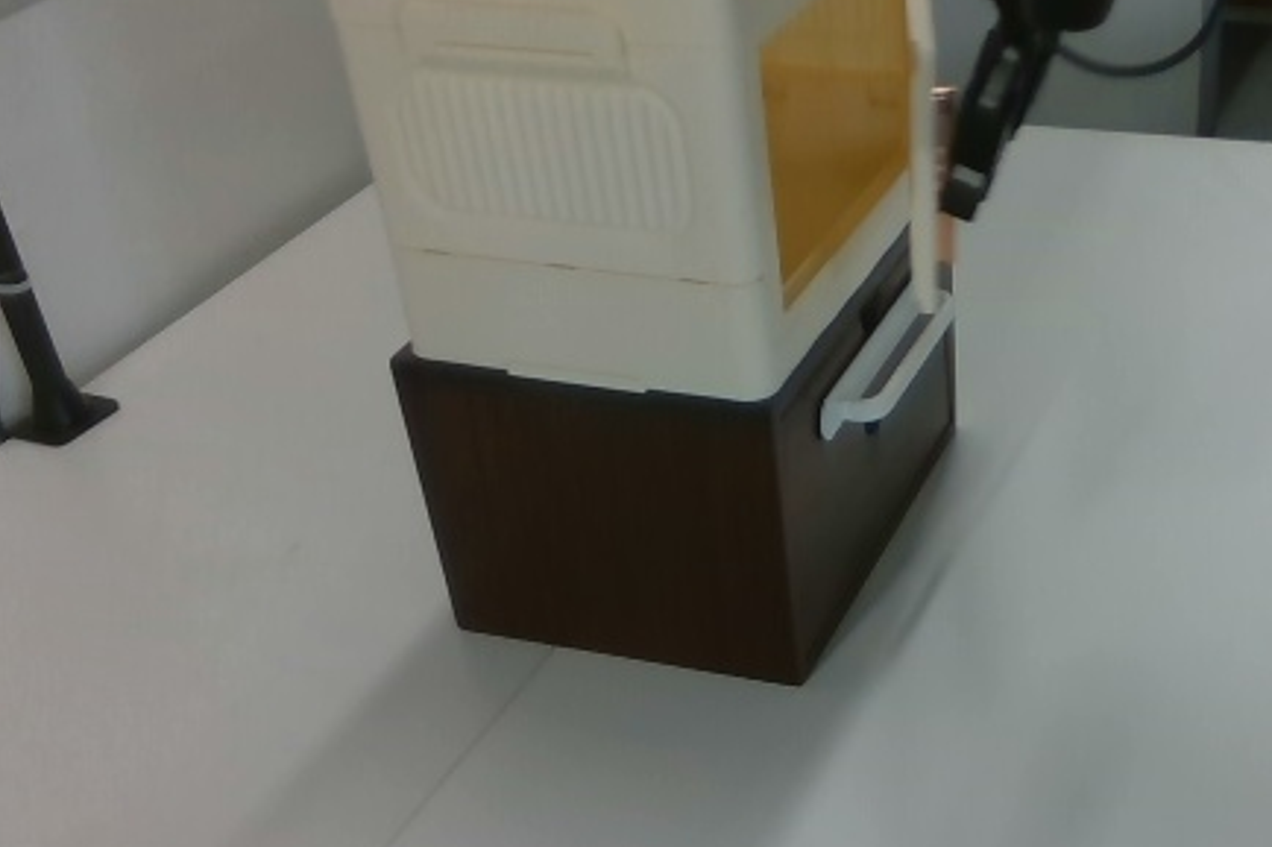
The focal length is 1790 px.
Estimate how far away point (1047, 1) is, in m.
0.90
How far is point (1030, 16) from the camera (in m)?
0.90
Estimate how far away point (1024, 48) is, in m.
0.92
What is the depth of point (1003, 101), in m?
0.91
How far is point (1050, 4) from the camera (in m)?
0.90
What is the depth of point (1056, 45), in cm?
95.8
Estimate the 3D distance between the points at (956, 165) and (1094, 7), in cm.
12.4
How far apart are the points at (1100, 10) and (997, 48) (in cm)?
5.5
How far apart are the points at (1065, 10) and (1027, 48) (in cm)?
2.8
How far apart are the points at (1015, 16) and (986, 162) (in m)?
0.08
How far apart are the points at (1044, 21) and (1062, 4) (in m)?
0.01
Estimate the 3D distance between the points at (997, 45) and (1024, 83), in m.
0.03
